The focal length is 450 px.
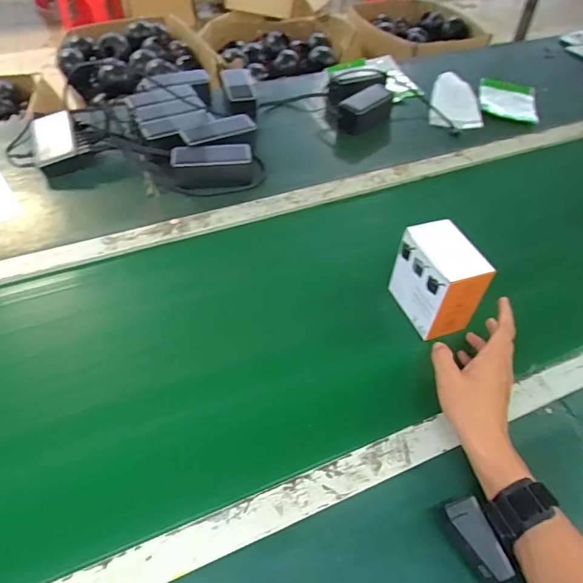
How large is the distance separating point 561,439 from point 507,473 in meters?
0.134

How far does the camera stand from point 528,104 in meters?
1.001

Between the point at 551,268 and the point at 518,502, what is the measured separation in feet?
2.724

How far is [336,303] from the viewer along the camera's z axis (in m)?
0.671

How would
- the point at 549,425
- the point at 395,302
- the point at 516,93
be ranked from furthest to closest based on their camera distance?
the point at 516,93 > the point at 395,302 > the point at 549,425

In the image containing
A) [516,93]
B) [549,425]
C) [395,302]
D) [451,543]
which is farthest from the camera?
[516,93]

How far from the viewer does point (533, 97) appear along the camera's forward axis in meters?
1.022

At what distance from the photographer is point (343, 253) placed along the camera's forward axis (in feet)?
2.253

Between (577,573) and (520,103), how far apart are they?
0.949 meters

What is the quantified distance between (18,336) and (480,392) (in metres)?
0.599

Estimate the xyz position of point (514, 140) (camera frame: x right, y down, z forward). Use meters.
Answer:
(0.450, -0.304, 0.912)

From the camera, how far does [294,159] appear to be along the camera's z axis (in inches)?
33.07

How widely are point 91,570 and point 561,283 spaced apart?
105.0 centimetres

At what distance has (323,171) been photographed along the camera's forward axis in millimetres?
821

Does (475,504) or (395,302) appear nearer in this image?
(475,504)

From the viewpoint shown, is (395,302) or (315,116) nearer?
(395,302)

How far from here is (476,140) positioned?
3.022 feet

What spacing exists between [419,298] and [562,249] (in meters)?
0.623

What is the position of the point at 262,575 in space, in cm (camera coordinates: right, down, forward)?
(-2.6, 25.7, 40.9)

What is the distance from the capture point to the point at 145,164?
0.812 meters

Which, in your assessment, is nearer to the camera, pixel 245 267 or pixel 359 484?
pixel 359 484

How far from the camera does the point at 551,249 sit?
104.9cm

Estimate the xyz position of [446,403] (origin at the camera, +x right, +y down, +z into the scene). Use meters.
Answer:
(0.165, 0.119, 0.479)
